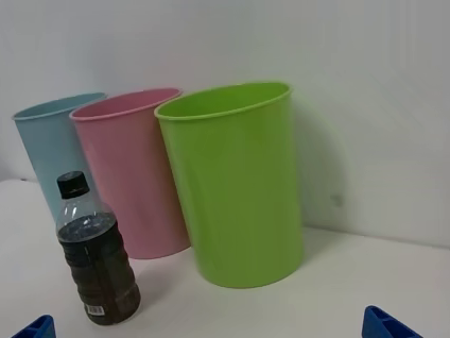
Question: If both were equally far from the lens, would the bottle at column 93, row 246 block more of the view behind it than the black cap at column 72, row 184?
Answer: yes

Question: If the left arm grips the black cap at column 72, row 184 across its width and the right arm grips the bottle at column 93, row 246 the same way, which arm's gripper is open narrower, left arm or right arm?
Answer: left arm

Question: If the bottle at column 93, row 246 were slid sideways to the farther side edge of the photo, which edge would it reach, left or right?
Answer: right

